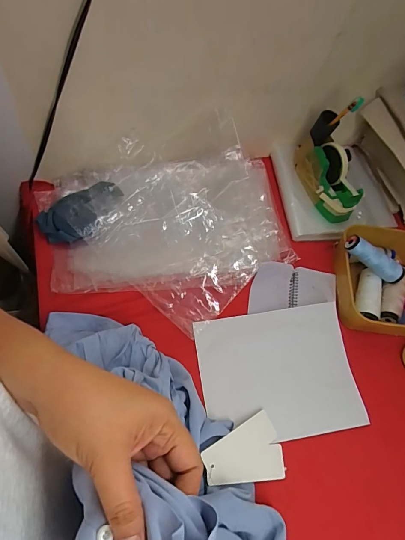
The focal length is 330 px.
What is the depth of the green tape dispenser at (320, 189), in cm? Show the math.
Edge pixels: (308, 138), (348, 219)
Actual span ≈ 19.0 cm
Apparent span = sqrt((348 - 308)^2 + (219 - 138)^2) = 90 px
Distance from the camera = focal length * actual span / apparent span = 330 * 19.0 / 90 = 69.7 cm
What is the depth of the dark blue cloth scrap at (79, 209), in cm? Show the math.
Edge pixels: (45, 239), (118, 186)
Actual span ≈ 17.0 cm
Apparent span = sqrt((118 - 45)^2 + (239 - 186)^2) = 90 px
Distance from the camera = focal length * actual span / apparent span = 330 * 17.0 / 90 = 62.3 cm
